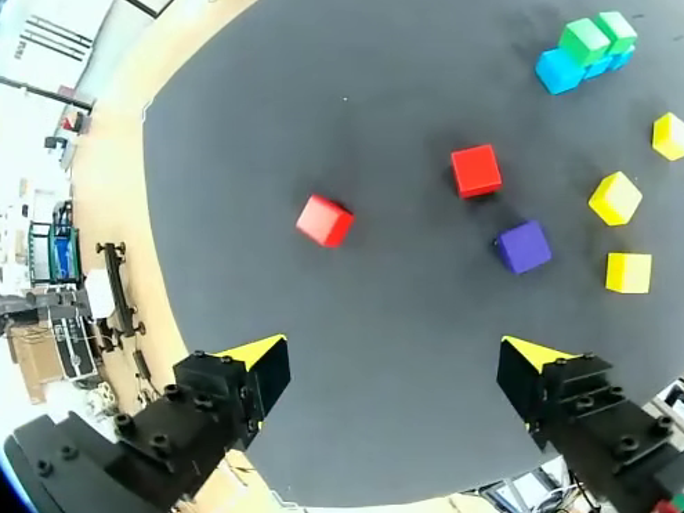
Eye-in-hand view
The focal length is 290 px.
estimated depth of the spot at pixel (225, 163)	302 mm
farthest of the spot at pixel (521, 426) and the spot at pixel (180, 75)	the spot at pixel (180, 75)
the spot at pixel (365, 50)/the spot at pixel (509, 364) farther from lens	the spot at pixel (365, 50)
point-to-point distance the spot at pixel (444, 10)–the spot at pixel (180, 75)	401 mm
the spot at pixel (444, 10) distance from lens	203 mm
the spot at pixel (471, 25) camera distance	194 mm
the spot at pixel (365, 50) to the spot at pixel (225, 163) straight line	193 mm
